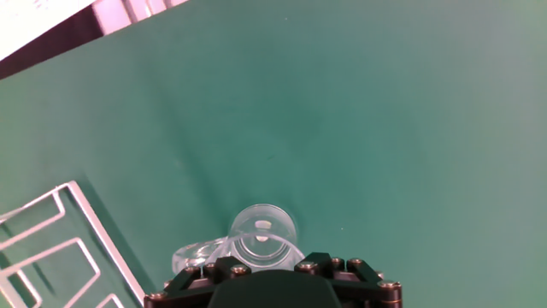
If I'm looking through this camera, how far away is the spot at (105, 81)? 41.5 cm
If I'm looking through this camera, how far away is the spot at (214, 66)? 41.3 cm
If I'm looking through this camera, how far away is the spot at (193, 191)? 43.2 cm
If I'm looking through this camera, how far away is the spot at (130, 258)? 44.3 cm
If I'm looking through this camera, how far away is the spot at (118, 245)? 44.0 cm
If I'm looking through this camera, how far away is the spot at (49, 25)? 40.7 cm
